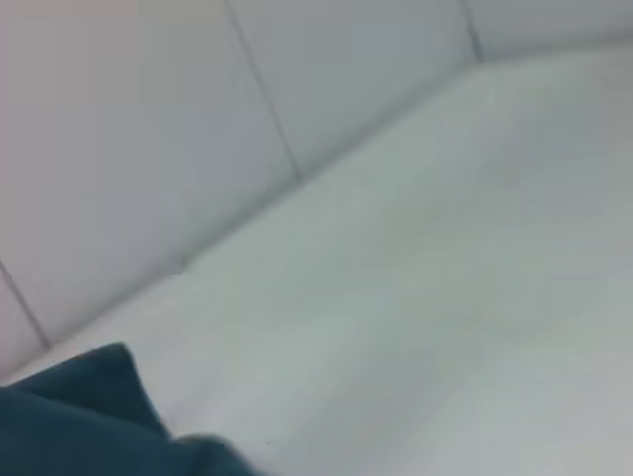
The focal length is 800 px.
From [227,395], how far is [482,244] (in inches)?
9.55

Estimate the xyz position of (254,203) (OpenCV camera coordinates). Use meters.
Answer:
(-0.076, -0.043, 1.000)

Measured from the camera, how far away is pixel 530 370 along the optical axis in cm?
49.6

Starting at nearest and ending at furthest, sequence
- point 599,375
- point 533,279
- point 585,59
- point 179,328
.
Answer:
point 599,375, point 533,279, point 179,328, point 585,59

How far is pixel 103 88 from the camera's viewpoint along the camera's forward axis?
89.8cm

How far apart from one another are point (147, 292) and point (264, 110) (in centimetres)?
29.8

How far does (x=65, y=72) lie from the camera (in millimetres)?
871

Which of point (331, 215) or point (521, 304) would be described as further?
point (331, 215)

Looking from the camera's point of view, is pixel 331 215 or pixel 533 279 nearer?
pixel 533 279

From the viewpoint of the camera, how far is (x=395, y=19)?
115.7cm

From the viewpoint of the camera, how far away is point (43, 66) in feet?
2.809

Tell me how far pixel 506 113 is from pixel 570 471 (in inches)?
23.13

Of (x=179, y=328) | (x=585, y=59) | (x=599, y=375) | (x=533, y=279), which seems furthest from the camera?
(x=585, y=59)

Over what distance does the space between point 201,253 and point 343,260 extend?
8.67 inches

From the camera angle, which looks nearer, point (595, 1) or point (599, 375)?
point (599, 375)

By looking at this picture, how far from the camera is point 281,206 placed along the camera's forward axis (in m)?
0.949

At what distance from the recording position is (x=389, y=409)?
20.53 inches

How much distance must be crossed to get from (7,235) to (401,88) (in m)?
0.598

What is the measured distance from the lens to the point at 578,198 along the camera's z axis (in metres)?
0.666

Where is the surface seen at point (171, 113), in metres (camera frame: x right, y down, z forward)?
(-0.168, -0.145, 0.951)

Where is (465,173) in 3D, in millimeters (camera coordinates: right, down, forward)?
(153, -67, 819)

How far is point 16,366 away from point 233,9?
1.577 ft

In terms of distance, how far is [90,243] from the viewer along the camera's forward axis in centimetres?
90.3
